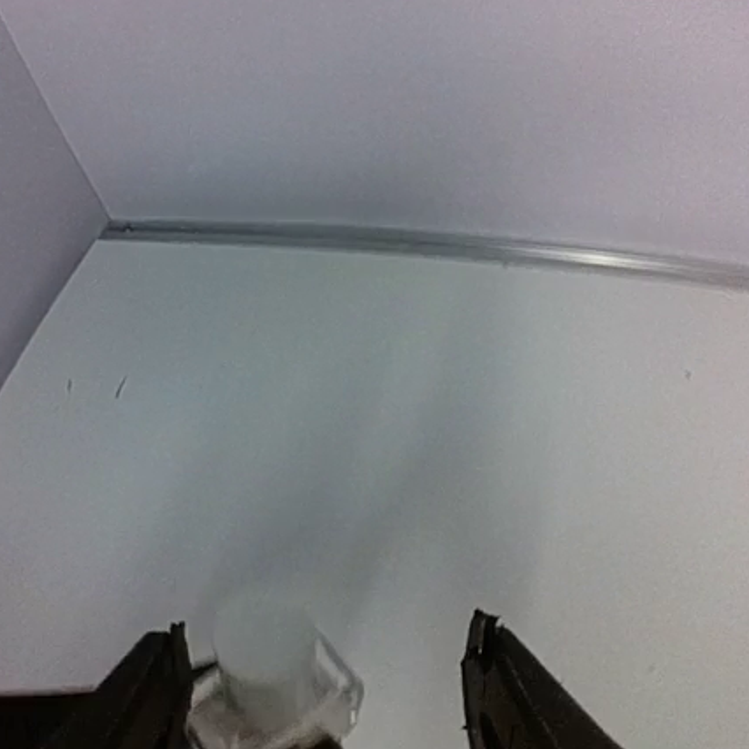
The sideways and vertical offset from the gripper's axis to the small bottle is 1 cm to the left and 1 cm down.
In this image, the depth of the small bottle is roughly 10 cm.
